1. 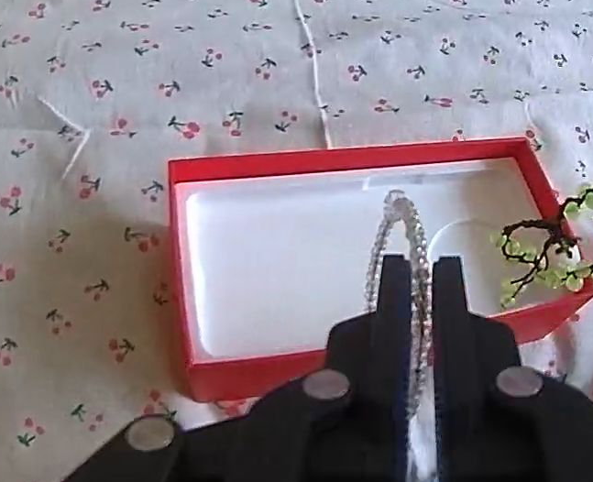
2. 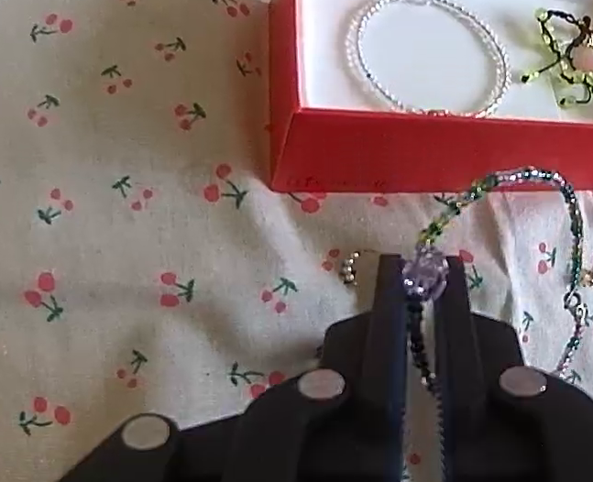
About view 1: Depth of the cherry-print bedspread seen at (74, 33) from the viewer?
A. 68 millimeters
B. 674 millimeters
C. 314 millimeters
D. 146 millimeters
C
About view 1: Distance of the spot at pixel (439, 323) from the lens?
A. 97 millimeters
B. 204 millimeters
A
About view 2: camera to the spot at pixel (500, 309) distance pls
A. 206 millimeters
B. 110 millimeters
A
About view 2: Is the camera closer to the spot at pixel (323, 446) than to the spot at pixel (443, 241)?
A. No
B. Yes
B
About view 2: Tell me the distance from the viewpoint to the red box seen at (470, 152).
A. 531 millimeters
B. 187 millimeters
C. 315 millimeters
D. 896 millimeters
B
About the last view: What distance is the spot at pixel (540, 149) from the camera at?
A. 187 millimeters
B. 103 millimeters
A
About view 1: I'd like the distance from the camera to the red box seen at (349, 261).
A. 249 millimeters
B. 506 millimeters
A
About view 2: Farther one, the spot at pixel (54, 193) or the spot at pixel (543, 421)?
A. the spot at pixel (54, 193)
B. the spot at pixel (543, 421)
A
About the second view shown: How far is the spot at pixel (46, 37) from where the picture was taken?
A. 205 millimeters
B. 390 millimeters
A
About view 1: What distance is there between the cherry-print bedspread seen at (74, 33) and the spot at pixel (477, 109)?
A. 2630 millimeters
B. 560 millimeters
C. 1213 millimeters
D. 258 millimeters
D
